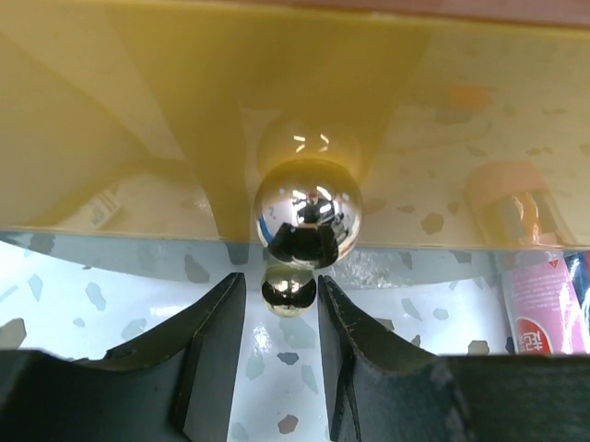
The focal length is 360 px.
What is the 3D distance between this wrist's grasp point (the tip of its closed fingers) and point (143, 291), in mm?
95

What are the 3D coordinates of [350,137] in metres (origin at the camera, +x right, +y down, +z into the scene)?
(0.010, -0.017, 0.070)

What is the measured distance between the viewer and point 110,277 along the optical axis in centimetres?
20.0

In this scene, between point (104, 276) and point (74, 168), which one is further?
point (104, 276)

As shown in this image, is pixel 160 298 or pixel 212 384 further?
pixel 160 298

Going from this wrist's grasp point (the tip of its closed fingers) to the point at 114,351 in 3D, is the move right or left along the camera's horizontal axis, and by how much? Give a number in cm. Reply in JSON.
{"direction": "left", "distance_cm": 3.1}

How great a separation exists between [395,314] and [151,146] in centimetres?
17.1

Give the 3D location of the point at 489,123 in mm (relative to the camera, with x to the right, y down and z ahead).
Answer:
(36, -19, 67)

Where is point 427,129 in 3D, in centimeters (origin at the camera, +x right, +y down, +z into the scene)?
(2.4, -1.8, 6.8)

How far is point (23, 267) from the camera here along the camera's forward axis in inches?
7.81

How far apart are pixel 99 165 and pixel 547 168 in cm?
10.1

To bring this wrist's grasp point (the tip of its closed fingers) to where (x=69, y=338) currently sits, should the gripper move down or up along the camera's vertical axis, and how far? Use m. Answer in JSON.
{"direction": "down", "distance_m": 0.036}

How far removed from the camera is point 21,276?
19.6 cm

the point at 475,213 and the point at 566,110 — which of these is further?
the point at 475,213

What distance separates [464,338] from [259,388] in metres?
0.117

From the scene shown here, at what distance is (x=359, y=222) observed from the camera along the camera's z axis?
0.076 metres

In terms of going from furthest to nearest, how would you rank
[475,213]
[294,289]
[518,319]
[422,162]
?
[518,319] > [294,289] > [475,213] > [422,162]

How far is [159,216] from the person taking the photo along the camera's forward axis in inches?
4.12

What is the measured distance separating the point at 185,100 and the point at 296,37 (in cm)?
2.3

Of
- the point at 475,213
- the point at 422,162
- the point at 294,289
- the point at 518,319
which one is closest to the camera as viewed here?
the point at 422,162

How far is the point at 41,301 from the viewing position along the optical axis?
0.192 meters

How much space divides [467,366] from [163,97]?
0.195 feet

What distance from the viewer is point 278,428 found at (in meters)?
0.179

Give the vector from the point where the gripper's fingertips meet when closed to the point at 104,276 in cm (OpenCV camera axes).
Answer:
(-10.2, 0.5, 5.2)

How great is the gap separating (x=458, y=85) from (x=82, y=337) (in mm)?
208

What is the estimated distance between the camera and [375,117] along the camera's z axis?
6.5 cm

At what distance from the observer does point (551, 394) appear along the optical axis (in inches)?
1.24
